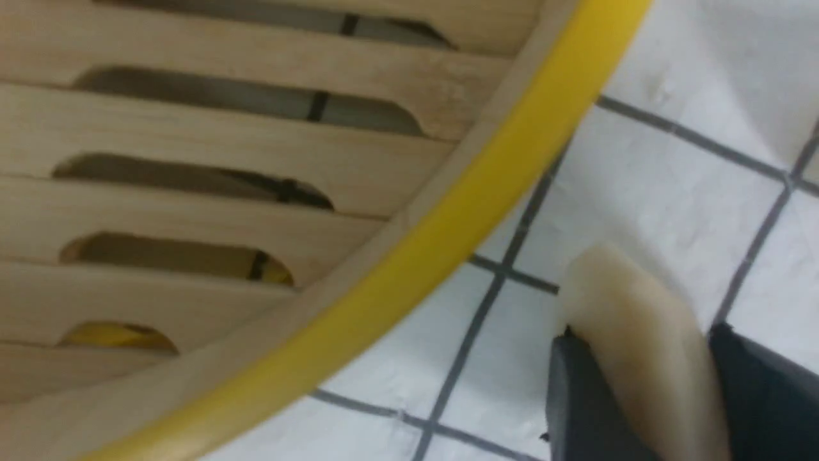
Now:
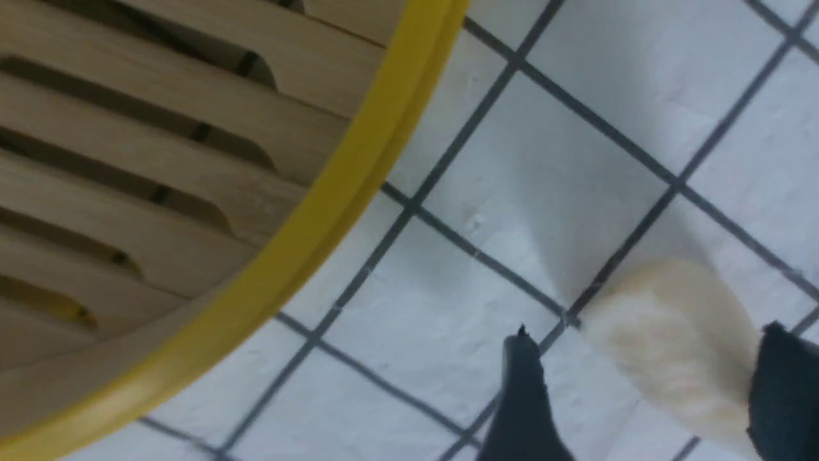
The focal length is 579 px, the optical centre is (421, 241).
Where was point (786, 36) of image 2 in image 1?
out of view
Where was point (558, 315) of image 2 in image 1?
[781, 180]
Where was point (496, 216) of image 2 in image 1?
[687, 79]
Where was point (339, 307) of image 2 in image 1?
[525, 227]
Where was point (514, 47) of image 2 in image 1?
out of view
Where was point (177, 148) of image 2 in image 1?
[344, 45]
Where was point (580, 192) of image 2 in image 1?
[779, 28]
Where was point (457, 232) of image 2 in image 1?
[644, 110]
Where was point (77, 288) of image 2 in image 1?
[263, 237]
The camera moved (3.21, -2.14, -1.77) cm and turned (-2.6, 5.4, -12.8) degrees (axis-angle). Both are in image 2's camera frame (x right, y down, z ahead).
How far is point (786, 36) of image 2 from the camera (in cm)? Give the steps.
In image 1: out of view, so can't triangulate
Depth by eye ≈ 13.8 cm
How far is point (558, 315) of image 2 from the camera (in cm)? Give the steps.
In image 1: (781, 180)
Lens distortion: small
With the camera's turn undone = (781, 180) rotated by (2.6, -5.4, 12.8) degrees = (718, 229)
Parallax in x = 718 − 558 = 160 px
Pixels from centre = 718 − 421 = 297 px
Depth = (focal length × move right − pixels from centre × move ahead) / parallax = (579 × 3.21 − 297 × (-1.77)) / 160 = (1858.59 − (-525.69)) / 160 = 2384.28 / 160 = 14.9 cm
